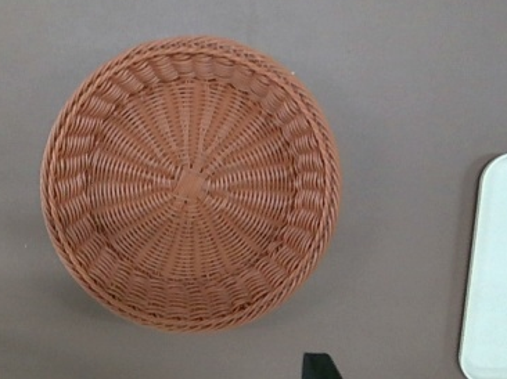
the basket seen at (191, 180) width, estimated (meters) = 0.289
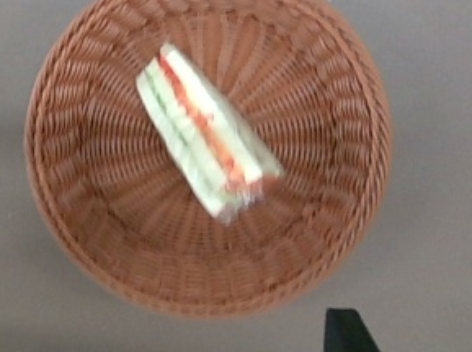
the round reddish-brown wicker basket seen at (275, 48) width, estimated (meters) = 0.290
